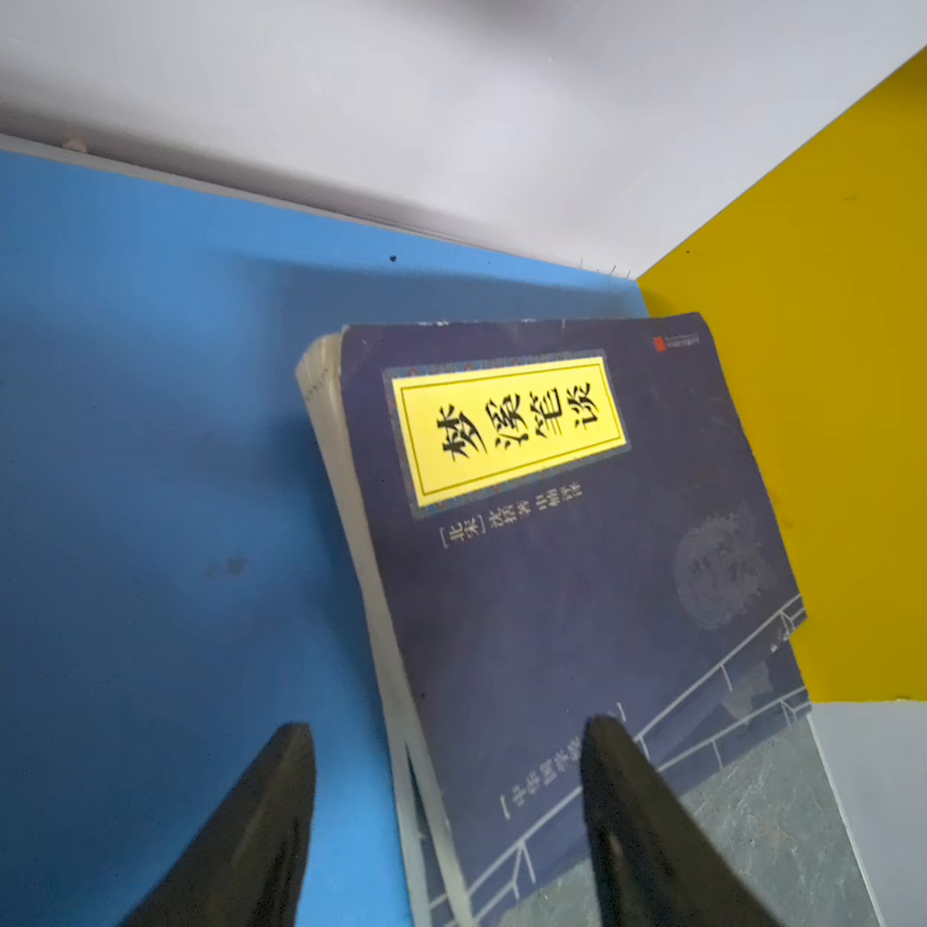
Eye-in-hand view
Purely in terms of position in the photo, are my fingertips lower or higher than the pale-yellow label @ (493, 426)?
lower
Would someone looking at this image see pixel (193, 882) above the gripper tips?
no
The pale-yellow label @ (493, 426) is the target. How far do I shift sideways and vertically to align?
16 millimeters to the right, 30 millimeters up
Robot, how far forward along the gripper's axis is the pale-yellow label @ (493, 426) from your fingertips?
69 millimeters
